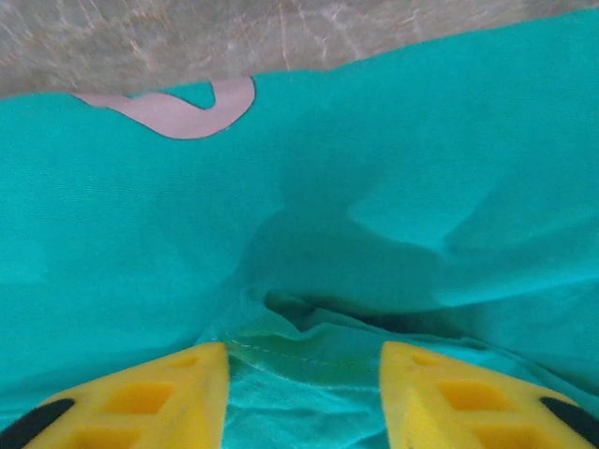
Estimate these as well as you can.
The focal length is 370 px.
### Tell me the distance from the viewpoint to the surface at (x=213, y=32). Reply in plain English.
The distance between the lens and the surface at (x=213, y=32) is 11.6 cm.

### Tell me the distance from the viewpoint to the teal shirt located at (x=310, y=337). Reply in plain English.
The distance between the lens and the teal shirt located at (x=310, y=337) is 10.5 cm.

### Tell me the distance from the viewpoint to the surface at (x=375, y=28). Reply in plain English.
The distance between the lens and the surface at (x=375, y=28) is 11.0 cm.

